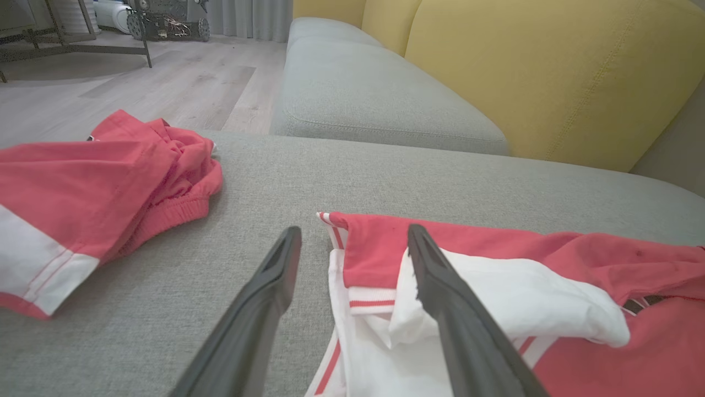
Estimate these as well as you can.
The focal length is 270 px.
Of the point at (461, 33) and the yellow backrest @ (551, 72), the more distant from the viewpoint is the point at (461, 33).
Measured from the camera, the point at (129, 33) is 2.363 meters away.
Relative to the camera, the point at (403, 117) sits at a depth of 0.582 meters.
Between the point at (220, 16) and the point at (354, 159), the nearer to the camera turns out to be the point at (354, 159).
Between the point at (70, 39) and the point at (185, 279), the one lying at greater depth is the point at (70, 39).
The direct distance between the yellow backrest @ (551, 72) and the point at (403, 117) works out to 0.355 meters.
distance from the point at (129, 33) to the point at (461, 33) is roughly 3.020 meters
